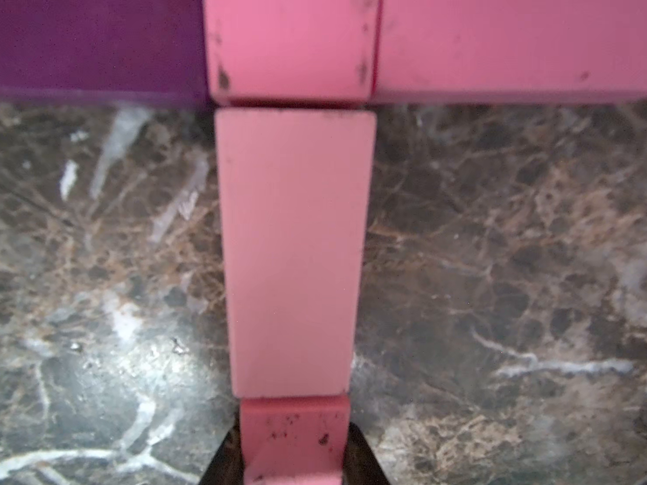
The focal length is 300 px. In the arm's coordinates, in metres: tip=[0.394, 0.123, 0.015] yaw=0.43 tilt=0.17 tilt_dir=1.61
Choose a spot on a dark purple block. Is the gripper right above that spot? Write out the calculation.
Dark purple block: at (55, 45)
Spot straight below the gripper: (292, 437)
Gap right in the picture ≈ -0.041 m
Gap up in the picture ≈ 0.096 m
Picture right, in the arm's axes = (cos(yaw), sin(yaw)) = (cos(0.43), sin(0.43)) = (0.909, 0.417)
Picture up, in the arm's axes = (-sin(yaw), cos(yaw)) = (-0.417, 0.909)
Move = gap right × picture right + gap up × picture up = -0.041 × (0.909, 0.417) + 0.096 × (-0.417, 0.909) = (-0.077, 0.070) m
New position = tip + move = (0.394, 0.123) + (-0.077, 0.070) = (0.317, 0.193) m
Distance to move = √((-0.077)² + 0.070²) = 0.104 m
Lined up (within 0.02 m)? 0.104 ≥ 0.02, so no
